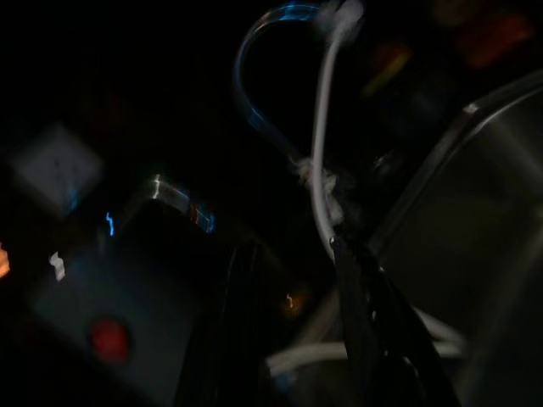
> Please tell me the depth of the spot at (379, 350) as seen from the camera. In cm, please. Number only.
6.8
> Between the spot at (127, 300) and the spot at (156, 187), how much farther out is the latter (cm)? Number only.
12.9
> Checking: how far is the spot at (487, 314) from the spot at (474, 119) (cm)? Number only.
27.4
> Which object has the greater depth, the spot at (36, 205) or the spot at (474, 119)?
spot at (474, 119)
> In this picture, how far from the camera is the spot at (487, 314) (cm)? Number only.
46.0
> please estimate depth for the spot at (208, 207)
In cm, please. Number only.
45.2
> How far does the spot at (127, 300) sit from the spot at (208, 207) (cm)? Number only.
15.9
